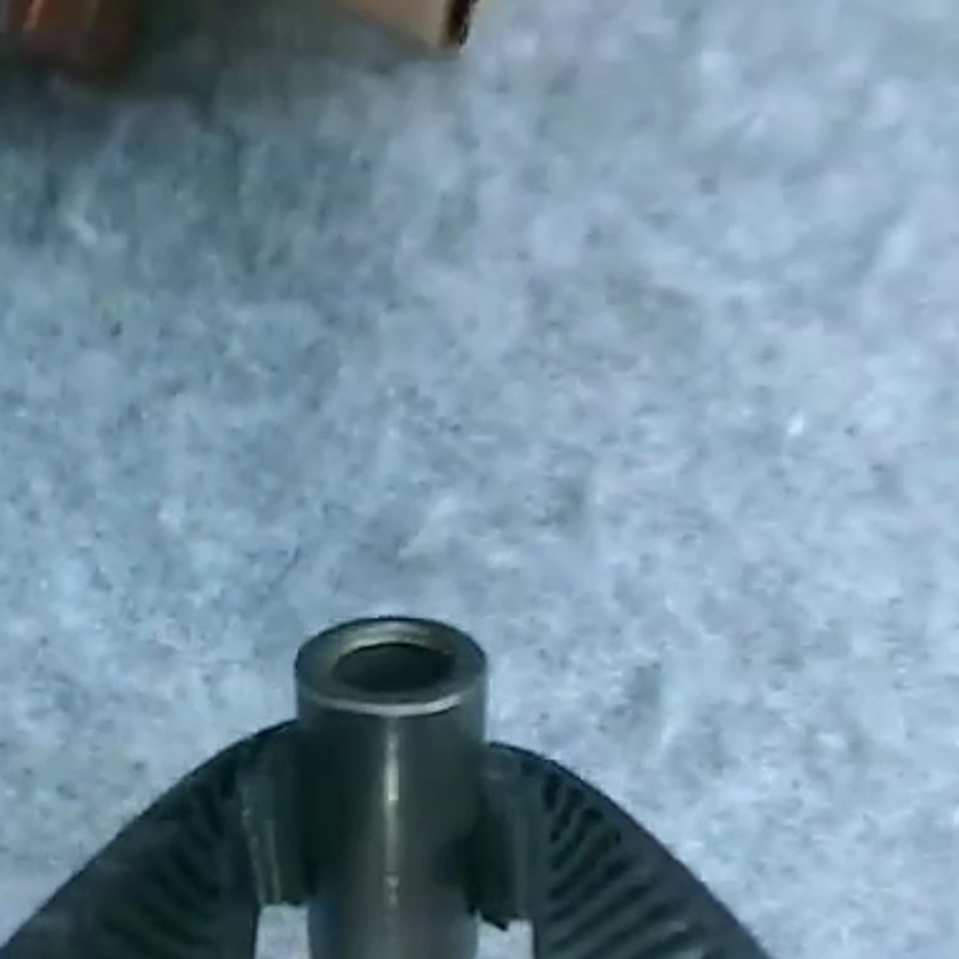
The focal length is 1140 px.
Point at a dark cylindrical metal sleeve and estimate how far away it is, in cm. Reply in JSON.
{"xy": [417, 821], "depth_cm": 11.0}
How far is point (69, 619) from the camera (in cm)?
14.6
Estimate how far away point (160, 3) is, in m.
0.137
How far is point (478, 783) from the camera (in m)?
0.114
